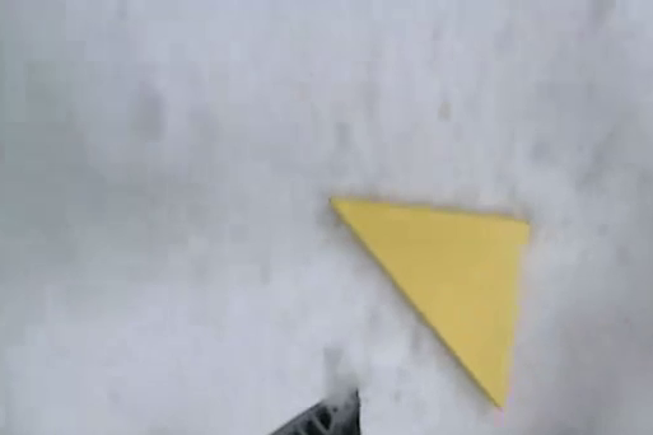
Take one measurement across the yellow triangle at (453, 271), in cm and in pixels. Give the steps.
Actual size ~ 4.4 cm
Endpoints: (414, 304), (516, 220)
Size in the image = sqrt((516 - 414)**2 + (304 - 220)**2) = 132 px
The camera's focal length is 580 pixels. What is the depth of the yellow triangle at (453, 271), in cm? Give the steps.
Distance = focal length * actual size / size in the image = 580 * 4.4 / 132 = 19.3 cm
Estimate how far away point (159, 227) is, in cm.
19.1
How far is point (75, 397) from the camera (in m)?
0.207
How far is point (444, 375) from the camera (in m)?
0.205
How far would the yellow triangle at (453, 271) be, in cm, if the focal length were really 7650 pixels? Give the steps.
Distance = focal length * actual size / size in the image = 7650 * 4.4 / 132 = 255.0 cm
